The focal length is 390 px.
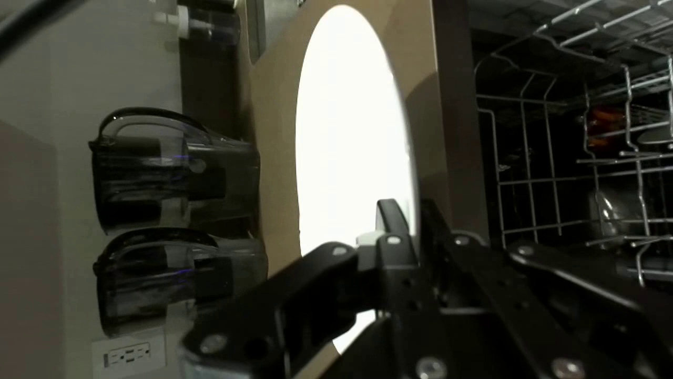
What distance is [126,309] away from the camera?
595 millimetres

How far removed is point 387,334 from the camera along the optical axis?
0.089 metres

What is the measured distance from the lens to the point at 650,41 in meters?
0.396

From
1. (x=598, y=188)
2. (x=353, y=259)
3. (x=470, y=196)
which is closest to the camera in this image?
(x=353, y=259)

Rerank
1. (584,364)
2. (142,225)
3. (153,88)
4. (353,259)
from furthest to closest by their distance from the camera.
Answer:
(153,88)
(142,225)
(353,259)
(584,364)

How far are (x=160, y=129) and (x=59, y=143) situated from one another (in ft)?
0.773

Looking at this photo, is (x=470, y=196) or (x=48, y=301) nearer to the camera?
(x=470, y=196)

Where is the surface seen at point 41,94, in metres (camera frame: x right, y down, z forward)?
(-0.546, -0.176, 0.709)

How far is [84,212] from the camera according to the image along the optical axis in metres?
0.725

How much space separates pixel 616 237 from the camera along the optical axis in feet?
1.499

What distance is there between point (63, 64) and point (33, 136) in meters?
0.147

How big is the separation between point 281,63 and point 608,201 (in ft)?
1.605

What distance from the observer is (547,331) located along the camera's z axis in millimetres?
81

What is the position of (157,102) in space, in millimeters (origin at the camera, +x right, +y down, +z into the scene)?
(-377, -183, 801)

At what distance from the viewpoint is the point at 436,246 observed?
138 mm

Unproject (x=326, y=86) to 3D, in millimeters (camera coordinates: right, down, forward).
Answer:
(-9, -70, 261)

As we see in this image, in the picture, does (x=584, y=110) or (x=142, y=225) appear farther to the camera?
(x=142, y=225)

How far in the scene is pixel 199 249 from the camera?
0.647m

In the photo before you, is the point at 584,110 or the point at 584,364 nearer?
the point at 584,364

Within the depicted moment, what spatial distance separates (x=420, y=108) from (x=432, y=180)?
0.059 m

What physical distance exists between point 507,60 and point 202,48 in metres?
0.666

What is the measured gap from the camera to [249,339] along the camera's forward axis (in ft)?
0.283

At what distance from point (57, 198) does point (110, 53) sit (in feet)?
0.981
